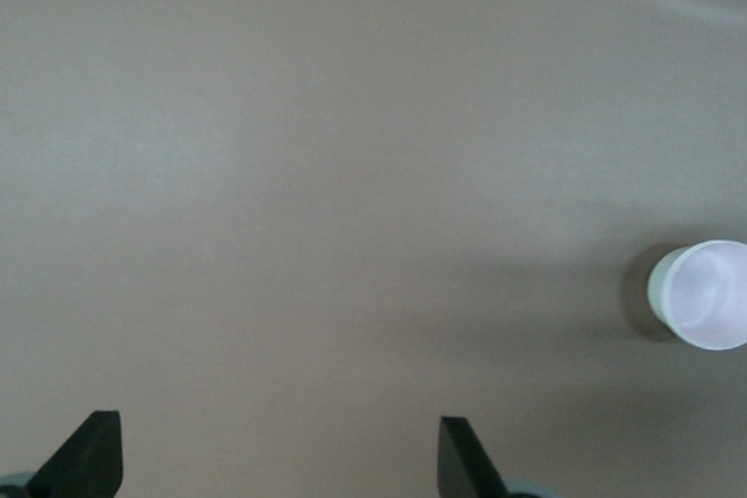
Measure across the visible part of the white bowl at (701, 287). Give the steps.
Actual size: about 11.4 cm
Opposite edges: (701, 244), (701, 347)
Size in pixels = 347 - 244 = 103 px
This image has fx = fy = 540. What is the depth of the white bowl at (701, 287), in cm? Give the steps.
Depth = focal length * actual size / size in pixels = 540 * 11.4 / 103 = 59.8 cm
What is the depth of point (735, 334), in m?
0.59
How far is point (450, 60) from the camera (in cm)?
60.3
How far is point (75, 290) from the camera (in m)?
0.62
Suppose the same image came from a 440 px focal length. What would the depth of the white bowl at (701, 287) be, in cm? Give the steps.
Depth = focal length * actual size / size in pixels = 440 * 11.4 / 103 = 48.7 cm
